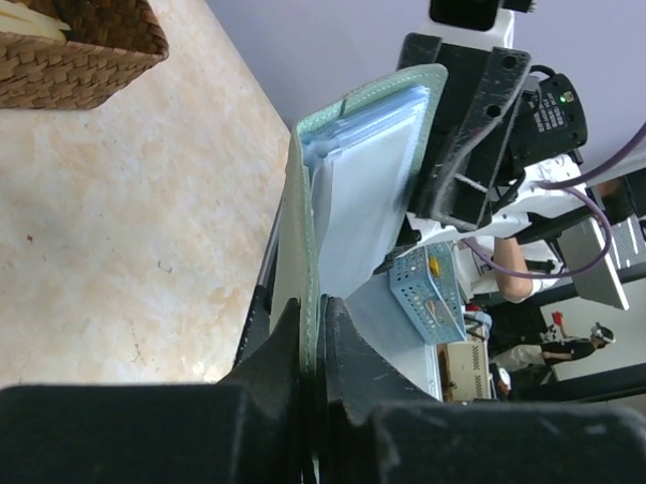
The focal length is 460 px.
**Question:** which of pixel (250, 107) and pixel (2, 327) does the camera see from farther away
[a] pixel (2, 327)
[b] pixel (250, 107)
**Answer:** b

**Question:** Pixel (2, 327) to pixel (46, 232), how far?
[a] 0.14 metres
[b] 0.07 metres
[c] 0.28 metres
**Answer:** b

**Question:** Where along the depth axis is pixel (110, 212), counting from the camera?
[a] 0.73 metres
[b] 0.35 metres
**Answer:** b

